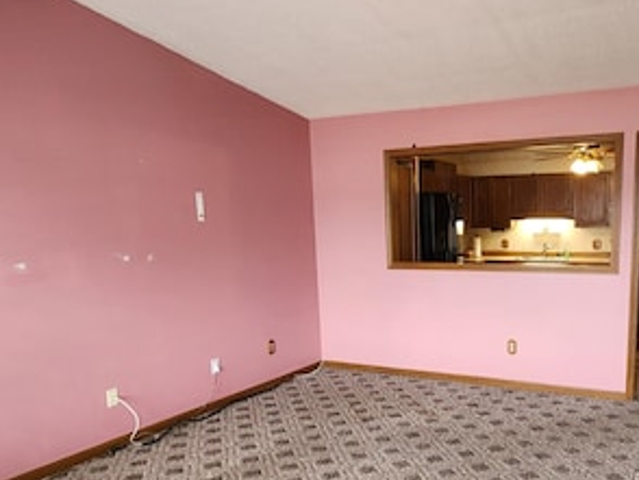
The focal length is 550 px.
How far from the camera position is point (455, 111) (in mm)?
4589

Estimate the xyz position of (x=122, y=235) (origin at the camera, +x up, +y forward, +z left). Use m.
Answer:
(-0.02, 3.95, 1.17)

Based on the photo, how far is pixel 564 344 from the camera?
4058 mm

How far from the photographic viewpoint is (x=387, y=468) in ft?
10.1

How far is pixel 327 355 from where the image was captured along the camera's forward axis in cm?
555

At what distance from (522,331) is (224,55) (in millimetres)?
2991

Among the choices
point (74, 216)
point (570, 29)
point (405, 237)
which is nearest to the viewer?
point (570, 29)

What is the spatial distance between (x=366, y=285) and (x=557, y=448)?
2.54 m

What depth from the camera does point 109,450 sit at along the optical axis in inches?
148

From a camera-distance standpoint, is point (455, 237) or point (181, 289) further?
point (455, 237)

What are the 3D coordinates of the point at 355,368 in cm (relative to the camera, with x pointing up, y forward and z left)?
(-127, 532, -39)

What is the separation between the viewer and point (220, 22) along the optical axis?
12.3 ft

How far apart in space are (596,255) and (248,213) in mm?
4468

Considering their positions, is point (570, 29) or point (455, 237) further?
point (455, 237)

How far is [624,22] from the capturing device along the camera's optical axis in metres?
2.92

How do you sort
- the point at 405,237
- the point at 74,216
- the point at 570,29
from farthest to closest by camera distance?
the point at 405,237, the point at 74,216, the point at 570,29

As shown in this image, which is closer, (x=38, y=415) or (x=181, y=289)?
(x=38, y=415)

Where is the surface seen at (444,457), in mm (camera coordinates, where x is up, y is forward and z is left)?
(-1326, 3120, -762)

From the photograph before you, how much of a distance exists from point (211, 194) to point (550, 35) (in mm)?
2627

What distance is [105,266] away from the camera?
3.85 metres

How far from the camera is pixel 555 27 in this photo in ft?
10.2

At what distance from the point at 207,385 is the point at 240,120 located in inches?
81.8

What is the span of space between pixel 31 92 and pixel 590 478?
3.69m
